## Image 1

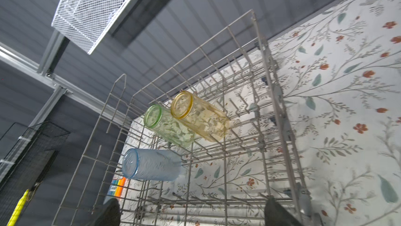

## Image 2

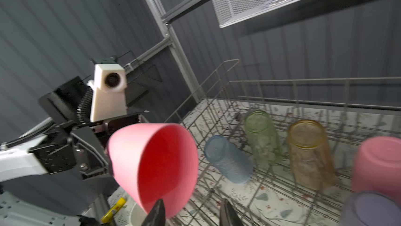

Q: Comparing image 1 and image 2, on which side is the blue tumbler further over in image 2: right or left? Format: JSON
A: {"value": "right"}
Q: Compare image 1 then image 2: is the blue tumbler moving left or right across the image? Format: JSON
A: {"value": "right"}
